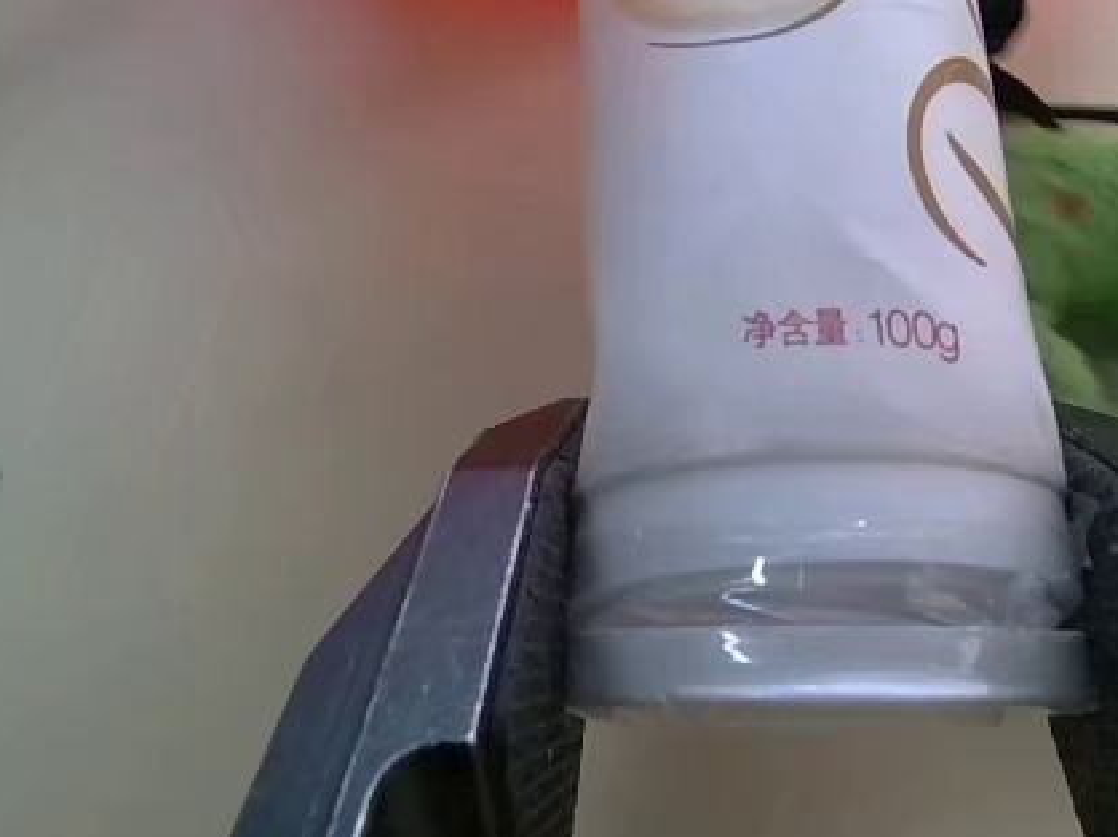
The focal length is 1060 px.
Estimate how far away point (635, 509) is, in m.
0.076
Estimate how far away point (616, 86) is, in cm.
9.6
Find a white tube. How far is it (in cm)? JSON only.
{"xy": [774, 199], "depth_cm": 8.4}
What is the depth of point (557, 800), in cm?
7.2
